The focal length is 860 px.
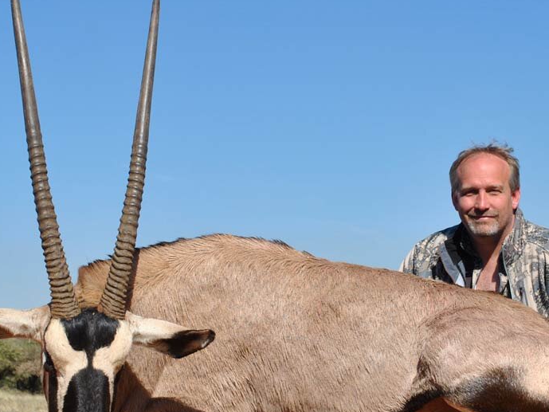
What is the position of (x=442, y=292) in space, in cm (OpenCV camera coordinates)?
(111, 57, 566)

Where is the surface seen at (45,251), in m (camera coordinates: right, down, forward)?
(-1.42, 0.28, 5.43)

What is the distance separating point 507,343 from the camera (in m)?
5.19

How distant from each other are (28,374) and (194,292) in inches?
974

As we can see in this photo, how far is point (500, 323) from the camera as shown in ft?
17.5

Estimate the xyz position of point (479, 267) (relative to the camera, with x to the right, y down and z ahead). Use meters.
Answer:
(1.73, 0.52, 7.20)

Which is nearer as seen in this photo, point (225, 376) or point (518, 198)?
point (225, 376)

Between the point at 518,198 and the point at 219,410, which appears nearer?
the point at 219,410

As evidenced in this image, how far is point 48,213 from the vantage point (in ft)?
18.1

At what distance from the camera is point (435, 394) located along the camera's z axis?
524 cm

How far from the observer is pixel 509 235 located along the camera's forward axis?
6.87m

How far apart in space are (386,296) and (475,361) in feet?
2.49

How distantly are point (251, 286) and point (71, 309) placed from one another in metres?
1.23

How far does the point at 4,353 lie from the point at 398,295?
2246cm

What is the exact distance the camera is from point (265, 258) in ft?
20.0

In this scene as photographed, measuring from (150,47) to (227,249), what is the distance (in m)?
1.54

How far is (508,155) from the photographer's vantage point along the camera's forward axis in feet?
23.5

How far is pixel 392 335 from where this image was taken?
214 inches

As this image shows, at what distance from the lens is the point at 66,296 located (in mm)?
5210

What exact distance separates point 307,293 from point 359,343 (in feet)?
1.69
